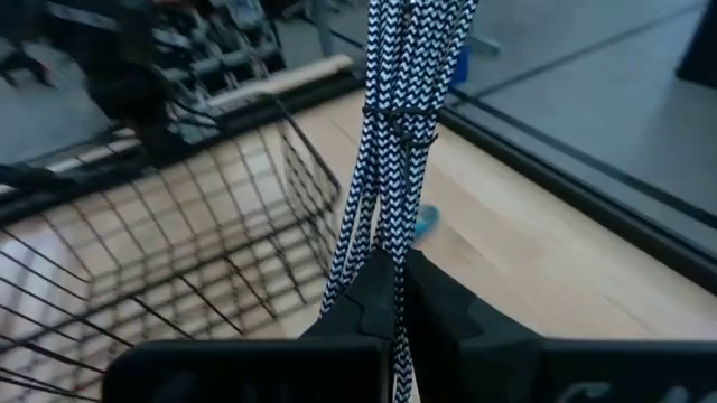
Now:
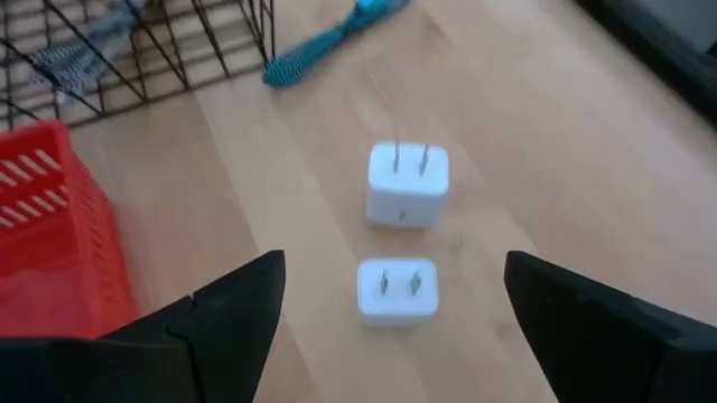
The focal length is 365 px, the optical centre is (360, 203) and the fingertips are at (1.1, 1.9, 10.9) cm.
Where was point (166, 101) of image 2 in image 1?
[257, 331]
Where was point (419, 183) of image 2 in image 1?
out of view
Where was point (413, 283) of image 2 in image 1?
out of view
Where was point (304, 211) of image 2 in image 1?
out of view
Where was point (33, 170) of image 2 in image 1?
out of view
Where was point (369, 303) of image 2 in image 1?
out of view
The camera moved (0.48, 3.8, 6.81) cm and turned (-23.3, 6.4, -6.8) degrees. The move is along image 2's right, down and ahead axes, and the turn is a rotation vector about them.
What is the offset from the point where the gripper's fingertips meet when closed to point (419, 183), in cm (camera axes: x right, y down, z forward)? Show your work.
Same point in image 1: out of view, so can't triangulate
Depth by eye ≈ 17.2 cm
Right of the camera = (x - centre x) · depth / focal length = (419 - 360) · 17.2 / 365 = 2.8 cm
Down from the camera = (y - centre y) · depth / focal length = (183 - 203) · 17.2 / 365 = -0.9 cm
Offset = (right, down, depth) - fingertips = (2.8, -0.9, 17.2) - (1.1, 1.9, 10.9) = (1.7, -2.8, 6.3) cm
Would the fingertips close on that exact spot? no
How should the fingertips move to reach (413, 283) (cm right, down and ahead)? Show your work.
Same point in image 1: out of view, so can't triangulate
Depth by eye ≈ 15.2 cm
Right of the camera = (x - centre x) · depth / focal length = (413 - 360) · 15.2 / 365 = 2.2 cm
Down from the camera = (y - centre y) · depth / focal length = (283 - 203) · 15.2 / 365 = 3.3 cm
Offset = (right, down, depth) - fingertips = (2.2, 3.3, 15.2) - (1.1, 1.9, 10.9) = (1.1, 1.4, 4.3) cm
Would the fingertips close on that exact spot? no
